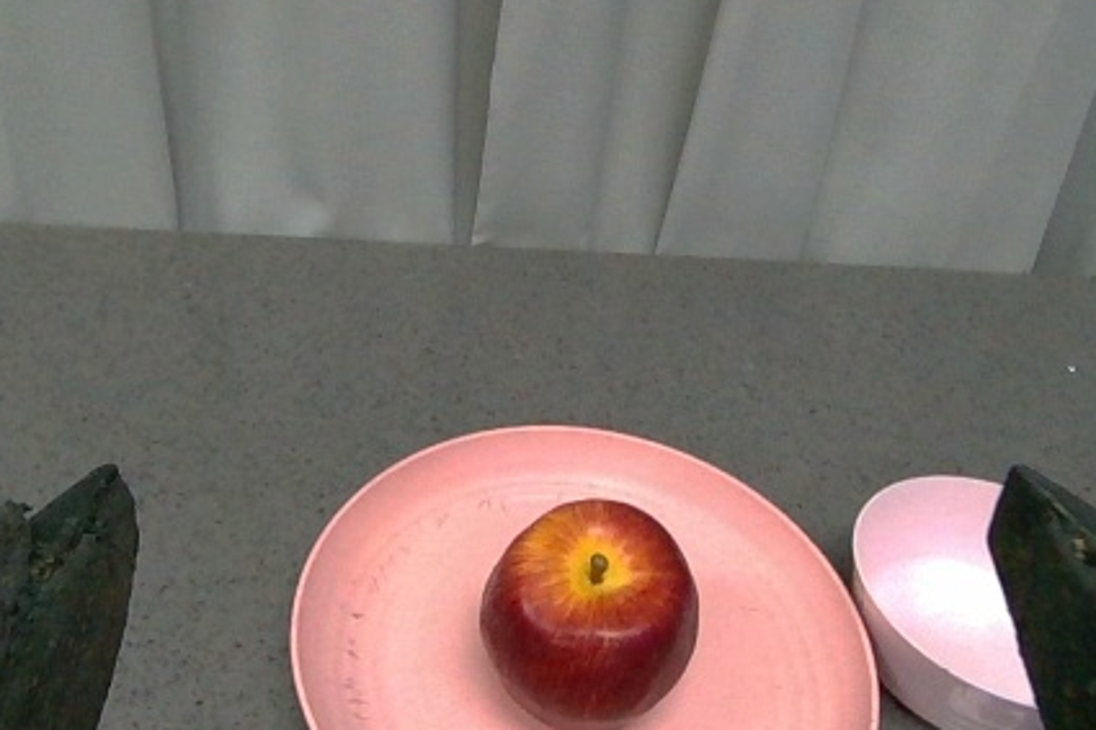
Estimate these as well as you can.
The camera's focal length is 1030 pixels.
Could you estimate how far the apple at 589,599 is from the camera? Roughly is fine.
roughly 14 in
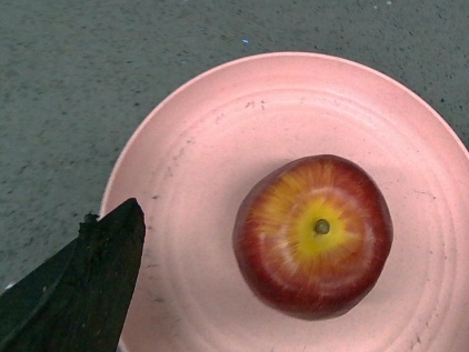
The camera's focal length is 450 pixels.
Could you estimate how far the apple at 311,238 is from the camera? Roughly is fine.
roughly 8 in
